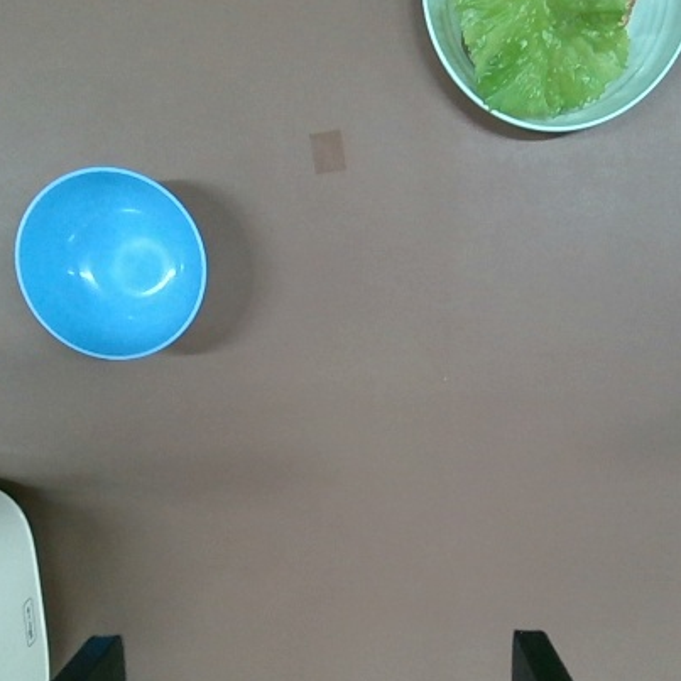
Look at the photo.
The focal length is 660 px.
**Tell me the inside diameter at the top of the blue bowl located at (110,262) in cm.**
12.4

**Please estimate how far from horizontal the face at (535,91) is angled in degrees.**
10

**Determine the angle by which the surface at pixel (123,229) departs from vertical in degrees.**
77

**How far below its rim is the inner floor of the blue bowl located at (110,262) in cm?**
4.5

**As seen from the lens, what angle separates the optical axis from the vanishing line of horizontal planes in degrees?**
81

